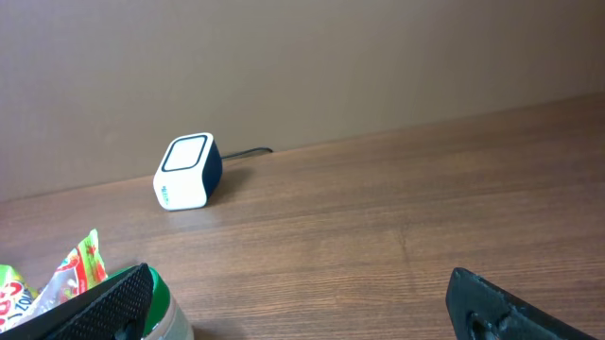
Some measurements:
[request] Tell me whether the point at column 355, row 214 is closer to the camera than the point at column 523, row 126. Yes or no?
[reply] Yes.
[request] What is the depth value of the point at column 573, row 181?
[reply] About 36.1 centimeters.
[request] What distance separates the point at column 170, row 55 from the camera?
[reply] About 55.3 centimeters.
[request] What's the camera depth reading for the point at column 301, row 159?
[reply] About 57.7 centimeters.
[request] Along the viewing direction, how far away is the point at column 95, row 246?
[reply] About 38.3 centimeters.
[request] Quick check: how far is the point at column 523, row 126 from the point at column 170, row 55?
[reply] About 62.0 centimeters.
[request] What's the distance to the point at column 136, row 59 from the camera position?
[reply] About 56.0 centimeters.
